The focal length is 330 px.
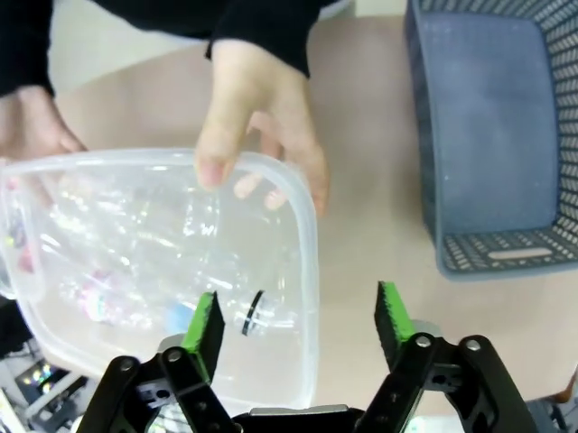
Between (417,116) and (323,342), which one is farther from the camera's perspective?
(323,342)

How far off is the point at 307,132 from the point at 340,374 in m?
0.379

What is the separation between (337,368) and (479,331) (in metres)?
0.217

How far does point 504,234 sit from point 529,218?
0.049 metres

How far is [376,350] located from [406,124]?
1.011 ft

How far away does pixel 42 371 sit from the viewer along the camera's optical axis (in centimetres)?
170.8

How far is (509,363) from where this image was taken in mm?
398

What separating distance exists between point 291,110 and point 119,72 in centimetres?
36.2

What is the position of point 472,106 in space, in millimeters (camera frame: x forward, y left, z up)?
(337, -221, 141)

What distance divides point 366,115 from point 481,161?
0.507ft

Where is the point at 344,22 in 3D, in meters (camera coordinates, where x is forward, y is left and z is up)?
(0.345, -0.067, 0.246)

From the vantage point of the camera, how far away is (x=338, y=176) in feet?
1.286

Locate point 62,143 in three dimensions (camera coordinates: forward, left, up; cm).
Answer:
(26.8, 22.8, 8.0)

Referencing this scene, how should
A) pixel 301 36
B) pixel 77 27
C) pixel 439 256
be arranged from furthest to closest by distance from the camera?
pixel 77 27
pixel 439 256
pixel 301 36

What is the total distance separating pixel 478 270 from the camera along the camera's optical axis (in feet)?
0.886

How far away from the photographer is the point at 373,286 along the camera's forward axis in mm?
415

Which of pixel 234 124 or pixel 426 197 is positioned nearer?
pixel 234 124

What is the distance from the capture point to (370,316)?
42.5 cm

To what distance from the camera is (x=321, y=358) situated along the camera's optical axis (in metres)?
0.455

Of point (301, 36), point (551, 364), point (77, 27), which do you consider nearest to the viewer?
point (301, 36)

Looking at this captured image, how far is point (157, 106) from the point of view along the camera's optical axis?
0.418 metres

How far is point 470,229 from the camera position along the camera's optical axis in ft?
1.219

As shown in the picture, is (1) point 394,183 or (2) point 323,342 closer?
(1) point 394,183
